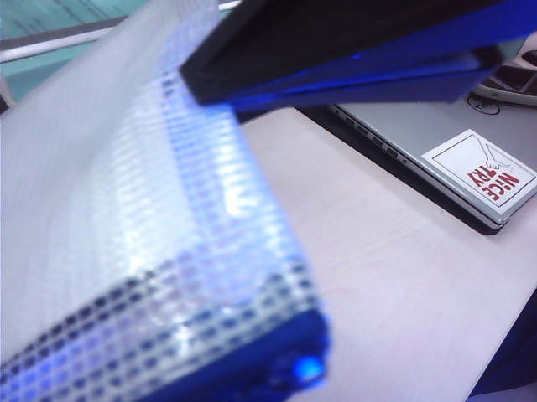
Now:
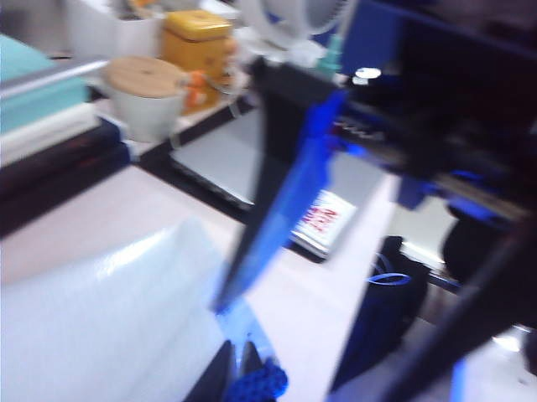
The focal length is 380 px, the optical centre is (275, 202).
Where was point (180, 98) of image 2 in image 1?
hidden
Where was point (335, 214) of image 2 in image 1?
[516, 181]
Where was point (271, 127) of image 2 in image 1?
moved
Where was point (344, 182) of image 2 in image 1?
[533, 149]
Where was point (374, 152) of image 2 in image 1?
moved
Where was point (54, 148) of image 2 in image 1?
hidden
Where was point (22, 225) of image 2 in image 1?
hidden
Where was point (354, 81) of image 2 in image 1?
moved
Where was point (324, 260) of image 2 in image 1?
[495, 232]
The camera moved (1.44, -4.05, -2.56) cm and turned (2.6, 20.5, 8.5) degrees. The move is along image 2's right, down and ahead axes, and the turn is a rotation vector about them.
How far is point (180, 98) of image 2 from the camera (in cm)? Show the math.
Same point in image 1: hidden, so can't triangulate
Depth by eye ≈ 49.0 cm
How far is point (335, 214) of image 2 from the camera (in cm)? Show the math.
Same point in image 1: (516, 181)
Lens distortion: small
Without the rotation = (516, 181) rotated by (-2.6, -20.5, -8.5) degrees = (351, 179)
Parallax in y = 179 − 214 = -35 px
Pixels from centre = 179 − 202 = -23 px
Depth = (focal length × move down − pixels from centre × move ahead) ÷ parallax = (380 × (-4.05) − (-23) × (-2.56)) ÷ (-35) = (-1539 − 58.88) ÷ (-35) = -1597.88 ÷ (-35) = 45.7 cm
